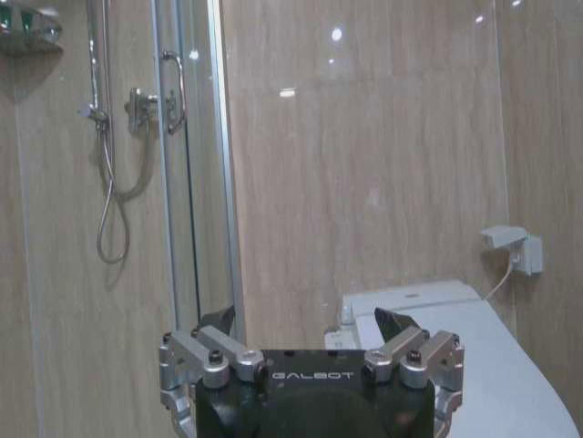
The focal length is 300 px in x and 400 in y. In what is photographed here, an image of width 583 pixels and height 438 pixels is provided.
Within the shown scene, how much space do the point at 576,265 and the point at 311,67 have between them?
99.5cm

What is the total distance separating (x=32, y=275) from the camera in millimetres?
1141

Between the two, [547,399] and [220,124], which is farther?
[220,124]

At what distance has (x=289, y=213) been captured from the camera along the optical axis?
112.3cm

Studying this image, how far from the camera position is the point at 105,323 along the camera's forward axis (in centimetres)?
112.1

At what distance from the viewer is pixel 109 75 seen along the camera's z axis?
3.701 ft

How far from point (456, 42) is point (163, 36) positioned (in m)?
1.045

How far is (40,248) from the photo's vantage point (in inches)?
44.85

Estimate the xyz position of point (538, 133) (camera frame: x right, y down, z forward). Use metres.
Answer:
(0.829, -0.238, 0.974)

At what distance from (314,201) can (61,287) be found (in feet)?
3.308

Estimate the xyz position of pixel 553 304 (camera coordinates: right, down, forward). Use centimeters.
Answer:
(87.6, 19.1, 97.4)

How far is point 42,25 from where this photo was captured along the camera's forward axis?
1.101 meters

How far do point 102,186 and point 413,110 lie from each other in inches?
47.71

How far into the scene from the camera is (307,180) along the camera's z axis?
1.128m

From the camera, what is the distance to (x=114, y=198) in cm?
112.4

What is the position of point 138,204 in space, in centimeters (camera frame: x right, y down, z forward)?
(-59.2, -6.5, 112.1)

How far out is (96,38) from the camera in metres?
1.112

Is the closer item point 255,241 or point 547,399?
point 547,399

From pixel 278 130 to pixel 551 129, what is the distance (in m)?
0.914

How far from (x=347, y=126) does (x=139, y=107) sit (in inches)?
30.04
